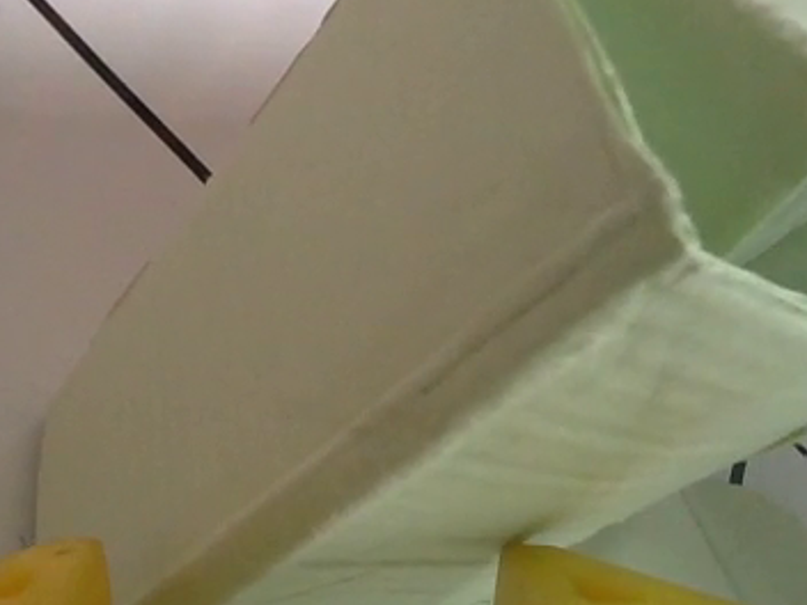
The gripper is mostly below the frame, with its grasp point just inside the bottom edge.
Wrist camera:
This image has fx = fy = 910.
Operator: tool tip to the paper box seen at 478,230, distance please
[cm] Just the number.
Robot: 4.7
